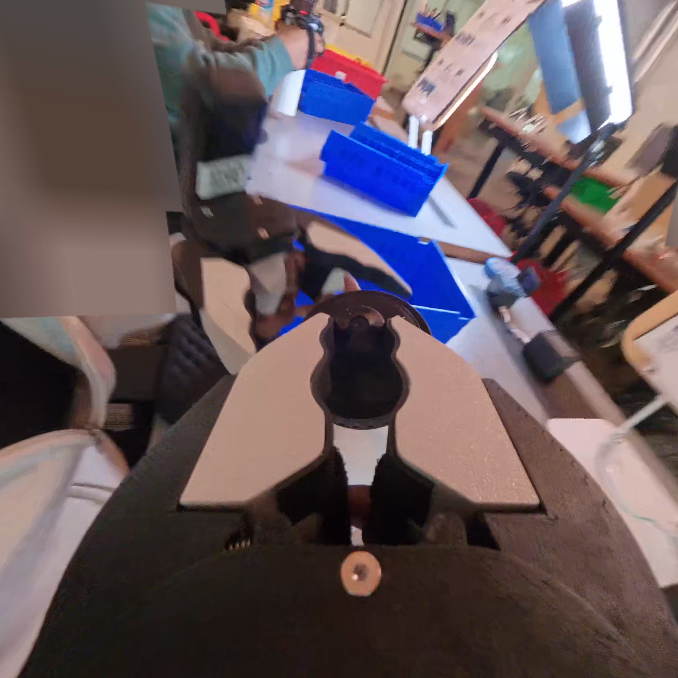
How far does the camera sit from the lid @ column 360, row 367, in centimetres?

13.9 cm

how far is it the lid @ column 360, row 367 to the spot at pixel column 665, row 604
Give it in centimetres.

52.9 cm

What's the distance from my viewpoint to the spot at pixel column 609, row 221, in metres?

1.842 m

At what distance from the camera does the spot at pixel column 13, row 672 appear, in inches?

8.8 in

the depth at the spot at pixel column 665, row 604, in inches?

14.5 in

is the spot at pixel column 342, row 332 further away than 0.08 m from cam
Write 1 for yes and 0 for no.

1

